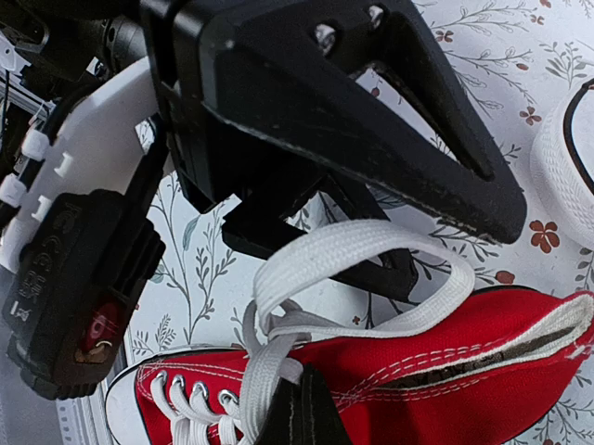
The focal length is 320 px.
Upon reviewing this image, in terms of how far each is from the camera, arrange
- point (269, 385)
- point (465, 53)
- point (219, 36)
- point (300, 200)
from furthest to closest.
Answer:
point (465, 53)
point (300, 200)
point (269, 385)
point (219, 36)

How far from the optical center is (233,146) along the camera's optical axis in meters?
0.088

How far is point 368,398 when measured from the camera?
103mm

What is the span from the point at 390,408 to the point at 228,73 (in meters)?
0.114

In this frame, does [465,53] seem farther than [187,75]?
Yes

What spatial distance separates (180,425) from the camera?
11.9 cm

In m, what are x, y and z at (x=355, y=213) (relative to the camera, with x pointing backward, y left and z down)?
(-0.132, -0.024, -0.003)

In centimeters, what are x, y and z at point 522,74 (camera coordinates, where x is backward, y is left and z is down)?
(-14.4, -13.5, -8.8)

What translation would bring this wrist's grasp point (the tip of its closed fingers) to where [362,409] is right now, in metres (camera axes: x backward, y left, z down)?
(-0.009, -0.023, 0.018)

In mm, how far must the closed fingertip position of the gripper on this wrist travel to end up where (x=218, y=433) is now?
61

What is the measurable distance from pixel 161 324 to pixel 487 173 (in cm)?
21.4

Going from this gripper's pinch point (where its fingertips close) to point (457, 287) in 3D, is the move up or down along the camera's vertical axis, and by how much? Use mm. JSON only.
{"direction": "up", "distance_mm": 33}

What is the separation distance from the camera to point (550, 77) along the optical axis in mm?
134

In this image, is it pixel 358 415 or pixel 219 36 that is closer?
pixel 219 36

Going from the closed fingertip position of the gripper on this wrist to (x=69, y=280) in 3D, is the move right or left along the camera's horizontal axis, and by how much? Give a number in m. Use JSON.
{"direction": "left", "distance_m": 0.050}

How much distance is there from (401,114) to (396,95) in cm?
1.5

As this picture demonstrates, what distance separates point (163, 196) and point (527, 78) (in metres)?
0.274

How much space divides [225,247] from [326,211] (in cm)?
6.9

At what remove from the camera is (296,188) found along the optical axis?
4.97 inches

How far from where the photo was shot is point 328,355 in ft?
0.314

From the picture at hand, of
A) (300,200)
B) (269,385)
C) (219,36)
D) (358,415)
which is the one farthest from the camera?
(300,200)

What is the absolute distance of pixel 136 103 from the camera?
0.072 metres

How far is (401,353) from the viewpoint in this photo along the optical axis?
0.268 feet

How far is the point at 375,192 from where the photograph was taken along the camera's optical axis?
16.4cm

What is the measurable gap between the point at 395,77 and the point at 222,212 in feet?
0.503

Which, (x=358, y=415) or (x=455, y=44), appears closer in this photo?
(x=358, y=415)

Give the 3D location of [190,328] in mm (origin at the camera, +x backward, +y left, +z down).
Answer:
(-190, 70, 70)
